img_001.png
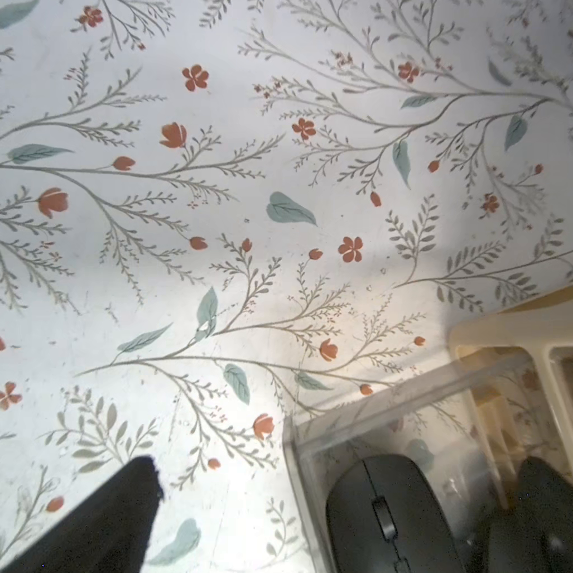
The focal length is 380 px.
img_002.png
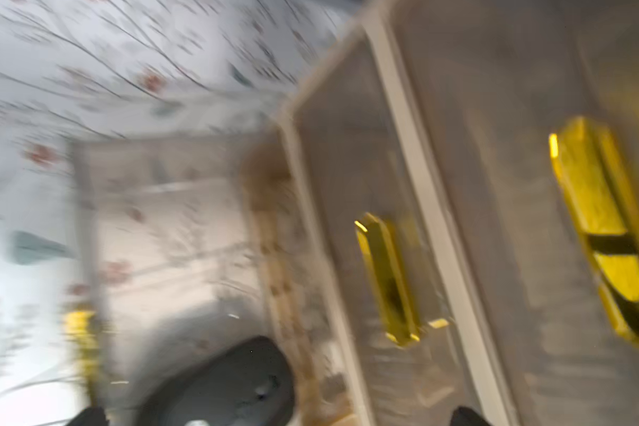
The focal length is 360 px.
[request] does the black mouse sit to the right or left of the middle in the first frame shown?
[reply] Right
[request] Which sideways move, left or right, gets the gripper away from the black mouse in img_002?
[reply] Right
